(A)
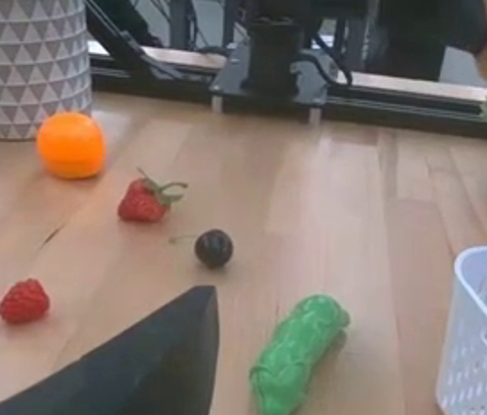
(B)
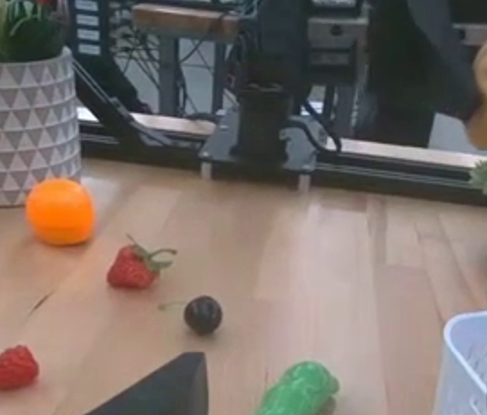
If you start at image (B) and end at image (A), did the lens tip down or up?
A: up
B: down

B

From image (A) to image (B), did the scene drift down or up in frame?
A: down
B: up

A

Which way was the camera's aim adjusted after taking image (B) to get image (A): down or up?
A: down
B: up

A

